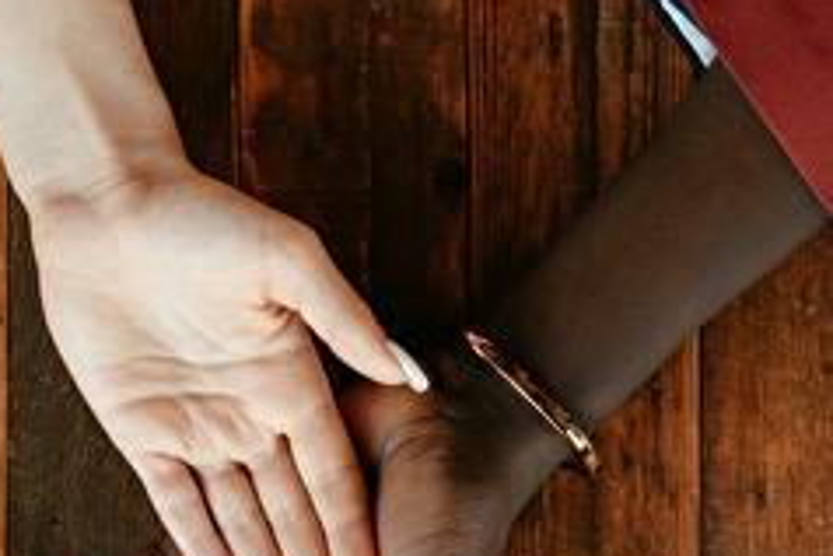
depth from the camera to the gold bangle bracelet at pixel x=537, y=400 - 0.970 metres
